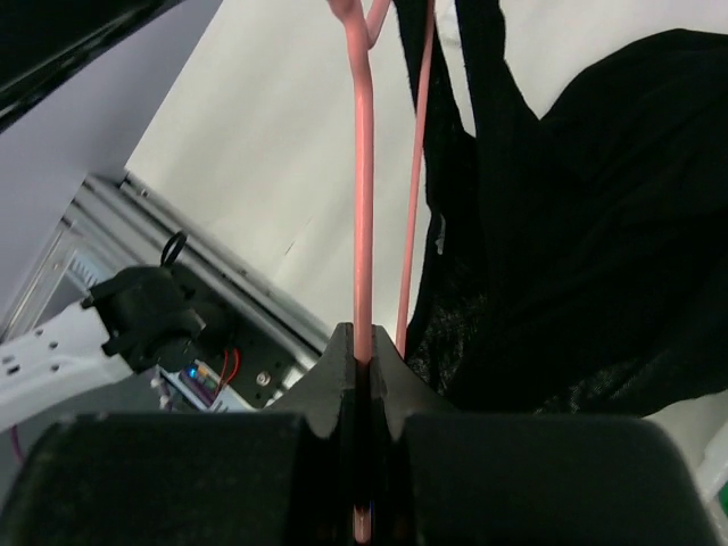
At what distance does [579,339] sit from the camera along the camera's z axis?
37.4 centimetres

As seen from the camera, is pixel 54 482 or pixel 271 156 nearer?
pixel 54 482

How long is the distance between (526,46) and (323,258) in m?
0.29

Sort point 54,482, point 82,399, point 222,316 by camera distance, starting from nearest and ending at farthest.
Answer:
point 54,482, point 222,316, point 82,399

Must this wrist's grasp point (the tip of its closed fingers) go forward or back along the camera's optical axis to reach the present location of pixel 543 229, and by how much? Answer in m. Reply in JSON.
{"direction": "forward", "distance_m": 0.239}

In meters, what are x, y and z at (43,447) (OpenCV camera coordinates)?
(-0.025, 0.013, 0.033)

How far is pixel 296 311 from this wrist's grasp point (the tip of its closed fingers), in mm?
343

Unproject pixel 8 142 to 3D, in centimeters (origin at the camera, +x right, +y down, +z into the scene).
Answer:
(-42.3, -15.9, 51.7)

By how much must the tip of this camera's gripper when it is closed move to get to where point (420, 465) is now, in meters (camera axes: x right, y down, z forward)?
(0.006, -0.006, -0.117)

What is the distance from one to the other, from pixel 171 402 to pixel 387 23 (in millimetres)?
493

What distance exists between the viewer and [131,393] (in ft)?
1.76

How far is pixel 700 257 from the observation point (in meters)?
0.36

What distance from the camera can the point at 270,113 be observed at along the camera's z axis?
0.53 metres

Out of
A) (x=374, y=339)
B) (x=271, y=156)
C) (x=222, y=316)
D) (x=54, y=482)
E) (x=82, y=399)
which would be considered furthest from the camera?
(x=82, y=399)

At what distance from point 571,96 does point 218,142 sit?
39.6cm

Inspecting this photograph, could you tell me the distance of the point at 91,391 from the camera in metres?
0.56

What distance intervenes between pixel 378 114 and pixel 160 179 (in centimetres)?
29.6

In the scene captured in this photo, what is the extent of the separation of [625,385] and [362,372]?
1.106ft

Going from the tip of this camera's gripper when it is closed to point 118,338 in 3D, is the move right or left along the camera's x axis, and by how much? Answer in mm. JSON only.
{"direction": "left", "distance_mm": 201}

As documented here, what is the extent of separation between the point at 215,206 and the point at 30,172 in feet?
0.81

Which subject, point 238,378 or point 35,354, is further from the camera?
point 238,378

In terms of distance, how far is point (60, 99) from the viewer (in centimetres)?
53.5

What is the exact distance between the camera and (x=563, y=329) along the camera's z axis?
1.237 feet

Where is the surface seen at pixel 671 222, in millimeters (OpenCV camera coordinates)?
(251, -46, 365)

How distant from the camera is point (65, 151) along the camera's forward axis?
0.57 m

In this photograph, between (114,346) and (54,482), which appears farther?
(114,346)

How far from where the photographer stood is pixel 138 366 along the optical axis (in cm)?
38.2
